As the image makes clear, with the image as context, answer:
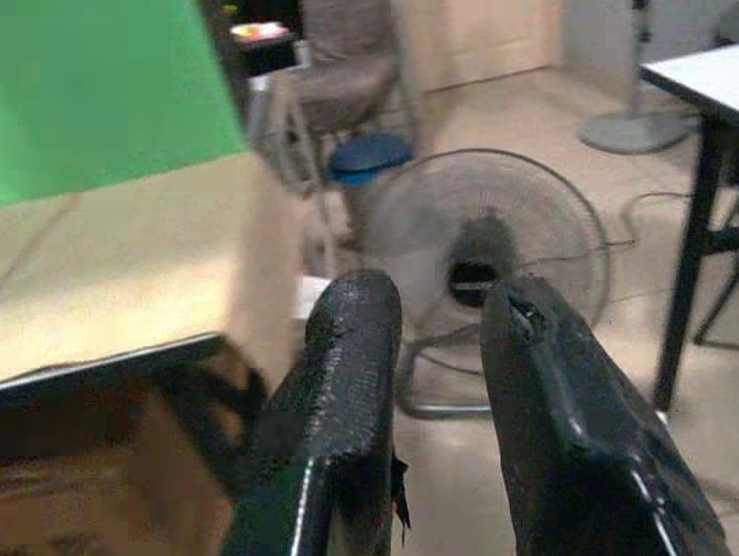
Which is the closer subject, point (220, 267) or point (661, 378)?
point (220, 267)

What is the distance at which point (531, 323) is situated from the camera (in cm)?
7.7

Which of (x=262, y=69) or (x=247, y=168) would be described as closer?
(x=247, y=168)

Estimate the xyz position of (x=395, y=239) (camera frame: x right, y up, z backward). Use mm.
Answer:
(51, 74, -1085)

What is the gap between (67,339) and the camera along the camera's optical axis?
1.385 ft

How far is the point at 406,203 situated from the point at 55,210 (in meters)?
0.604

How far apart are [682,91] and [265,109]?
569mm

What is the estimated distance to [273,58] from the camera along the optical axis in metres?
0.967

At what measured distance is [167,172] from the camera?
0.658 metres

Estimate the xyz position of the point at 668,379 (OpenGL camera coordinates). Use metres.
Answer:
(0.462, -0.157, -0.849)

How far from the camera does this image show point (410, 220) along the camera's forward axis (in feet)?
3.538

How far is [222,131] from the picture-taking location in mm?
636

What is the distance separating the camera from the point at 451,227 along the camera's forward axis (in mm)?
1082

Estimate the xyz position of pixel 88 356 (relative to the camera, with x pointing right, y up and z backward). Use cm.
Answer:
(-19.5, -5.4, -40.0)

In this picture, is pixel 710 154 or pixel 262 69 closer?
pixel 710 154

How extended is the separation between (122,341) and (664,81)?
0.637m

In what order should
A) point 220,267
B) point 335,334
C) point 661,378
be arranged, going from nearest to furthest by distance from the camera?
point 335,334 → point 220,267 → point 661,378

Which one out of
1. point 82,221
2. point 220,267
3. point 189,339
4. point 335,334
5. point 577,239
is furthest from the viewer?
point 577,239

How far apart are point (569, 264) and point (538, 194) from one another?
0.150 metres

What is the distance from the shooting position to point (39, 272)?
0.526 metres

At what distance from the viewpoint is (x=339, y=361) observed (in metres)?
0.070

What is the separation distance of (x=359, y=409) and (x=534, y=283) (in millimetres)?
38

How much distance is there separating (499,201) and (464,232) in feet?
0.295
